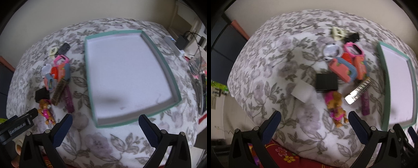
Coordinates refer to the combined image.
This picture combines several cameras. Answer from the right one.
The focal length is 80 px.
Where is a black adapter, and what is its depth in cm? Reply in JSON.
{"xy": [326, 83], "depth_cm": 16.8}
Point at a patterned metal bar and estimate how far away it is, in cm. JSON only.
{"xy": [358, 92], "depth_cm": 15.6}
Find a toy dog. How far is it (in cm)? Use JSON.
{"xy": [336, 108], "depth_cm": 14.9}
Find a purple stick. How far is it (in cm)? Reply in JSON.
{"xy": [365, 104], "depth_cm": 15.8}
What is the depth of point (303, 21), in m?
0.284
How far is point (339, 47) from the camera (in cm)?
19.1
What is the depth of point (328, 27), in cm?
24.4
